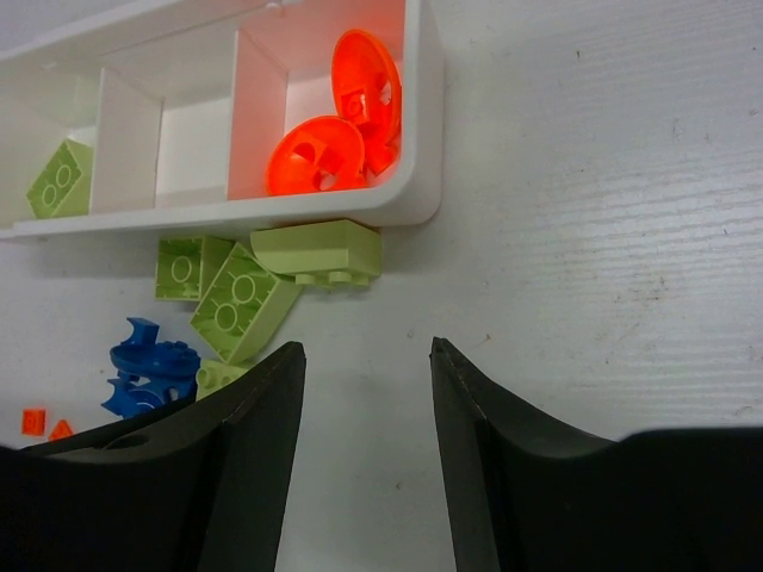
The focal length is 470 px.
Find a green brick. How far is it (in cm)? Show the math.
Location: (247, 300)
Endpoints: (209, 288), (275, 330)
Apparent size = sqrt((275 - 209)**2 + (330 - 288)**2) = 78 px
Real size ~ 3.7 cm
Depth = focal length * real size / apparent size = 470 * 3.7 / 78 = 22.3 cm
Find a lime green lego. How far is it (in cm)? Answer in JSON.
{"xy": [188, 262], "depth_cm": 23.1}
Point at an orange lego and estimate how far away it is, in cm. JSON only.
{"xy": [366, 86], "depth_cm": 20.1}
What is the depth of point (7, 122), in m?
0.278
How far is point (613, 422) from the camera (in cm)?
17.0
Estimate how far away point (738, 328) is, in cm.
15.7
